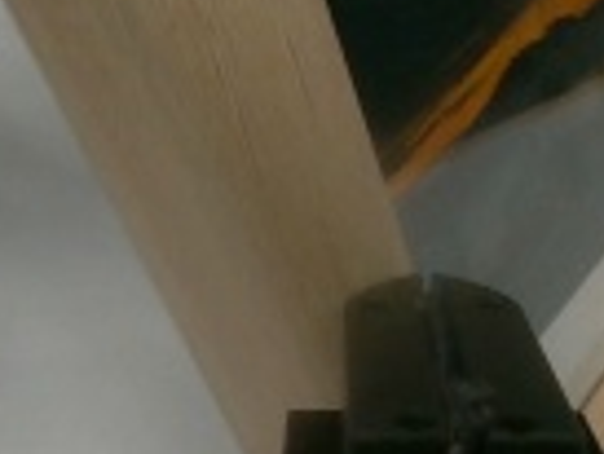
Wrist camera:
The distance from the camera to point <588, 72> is 0.16 m.
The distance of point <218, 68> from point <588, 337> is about 0.10 m.
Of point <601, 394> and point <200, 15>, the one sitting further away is point <601, 394>.
